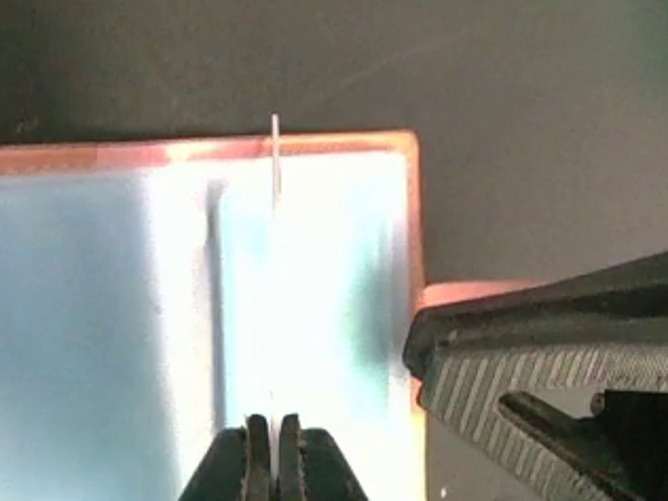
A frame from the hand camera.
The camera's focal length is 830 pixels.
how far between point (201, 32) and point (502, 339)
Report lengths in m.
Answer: 0.087 m
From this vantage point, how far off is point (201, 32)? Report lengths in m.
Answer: 0.154 m
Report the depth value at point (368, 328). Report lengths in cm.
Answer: 19.2 cm
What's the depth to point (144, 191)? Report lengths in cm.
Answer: 13.6 cm
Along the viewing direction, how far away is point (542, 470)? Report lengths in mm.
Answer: 180 mm
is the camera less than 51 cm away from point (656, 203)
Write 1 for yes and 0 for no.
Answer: 1
